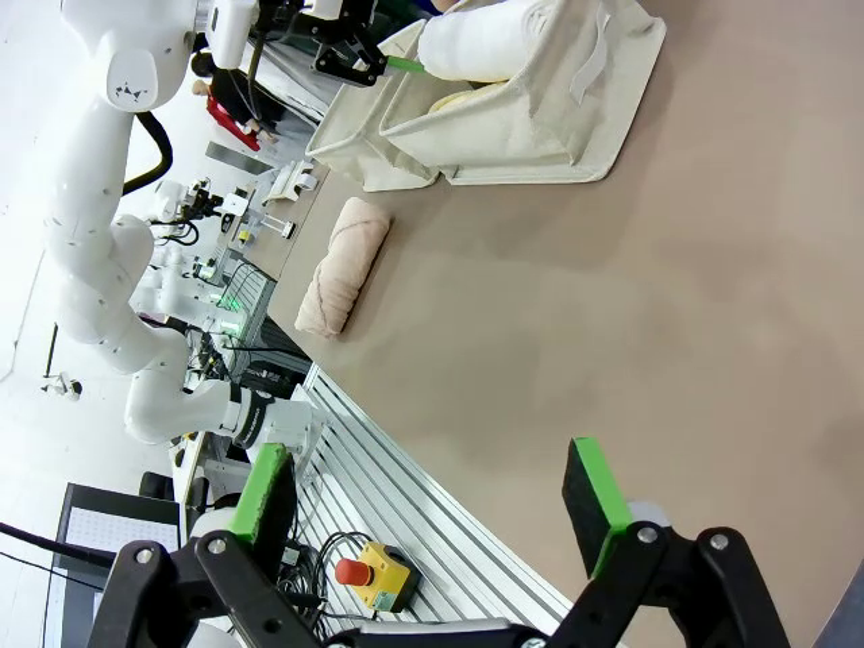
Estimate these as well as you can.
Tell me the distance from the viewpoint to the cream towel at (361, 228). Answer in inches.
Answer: Estimated at 27.1 in.
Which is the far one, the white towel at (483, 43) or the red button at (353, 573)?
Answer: Farther: the red button
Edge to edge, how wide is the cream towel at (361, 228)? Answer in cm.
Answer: I'd say 7.3 cm.
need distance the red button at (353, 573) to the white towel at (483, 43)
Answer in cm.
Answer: approx 64.5 cm
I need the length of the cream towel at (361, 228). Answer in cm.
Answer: Roughly 20.7 cm.
